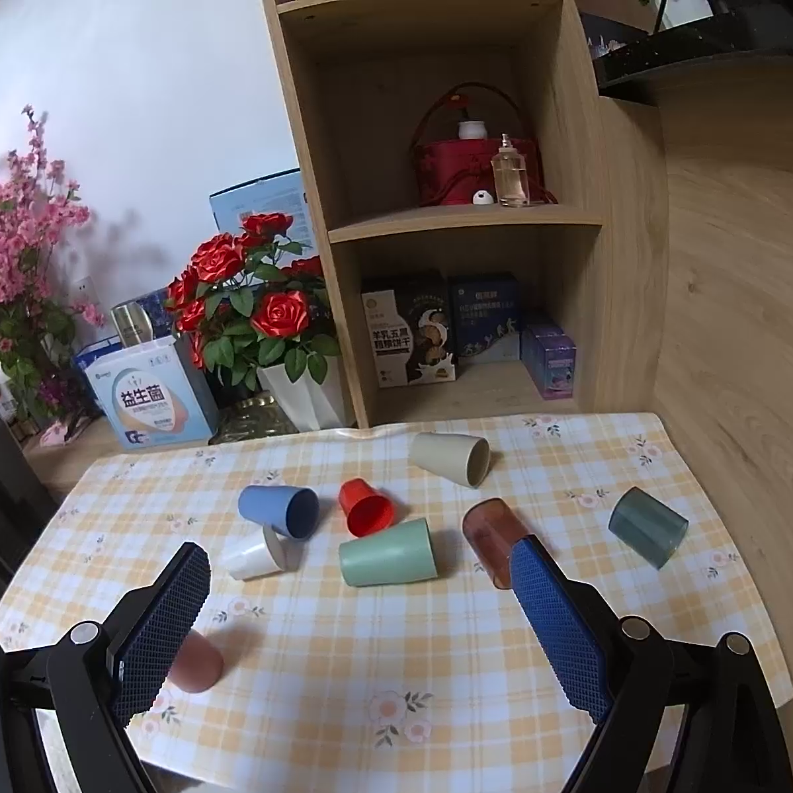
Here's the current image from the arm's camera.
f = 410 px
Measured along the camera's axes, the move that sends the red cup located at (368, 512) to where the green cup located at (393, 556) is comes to 2 cm right, 3 cm down and 10 cm back.
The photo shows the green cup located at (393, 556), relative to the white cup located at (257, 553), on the right.
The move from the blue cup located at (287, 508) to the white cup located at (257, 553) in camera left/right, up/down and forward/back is 3 cm left, 5 cm down and 4 cm back.
